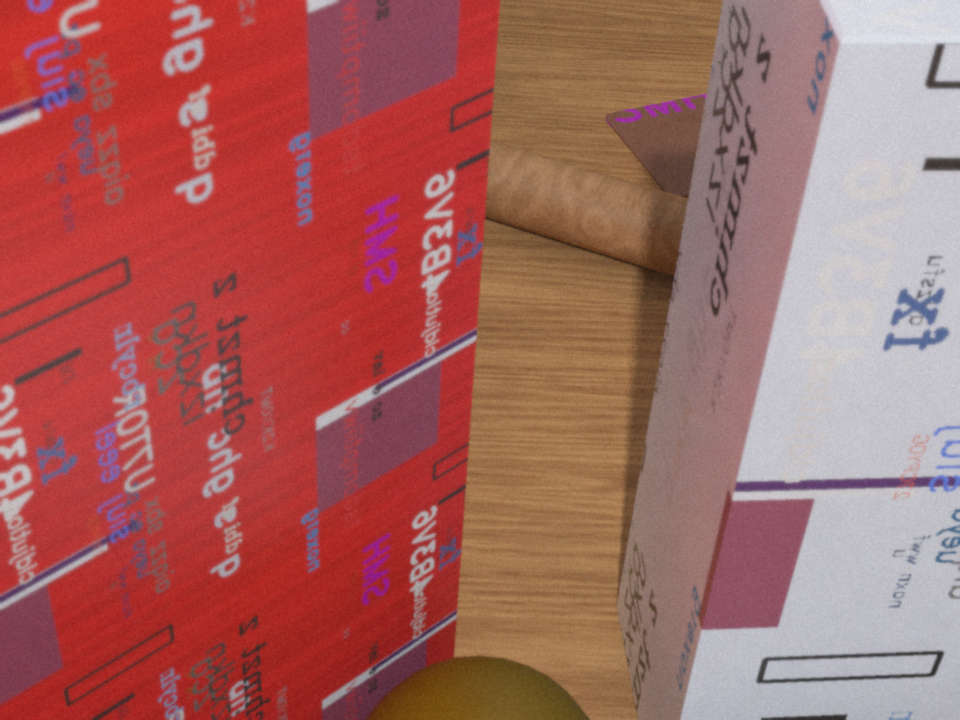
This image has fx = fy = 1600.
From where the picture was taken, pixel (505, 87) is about 59.9 cm away.
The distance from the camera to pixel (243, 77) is 22.3 cm.
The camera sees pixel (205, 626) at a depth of 29.0 cm.
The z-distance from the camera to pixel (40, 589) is 25.3 cm.
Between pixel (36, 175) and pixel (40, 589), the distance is 7.6 cm.
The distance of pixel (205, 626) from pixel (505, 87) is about 34.9 cm.
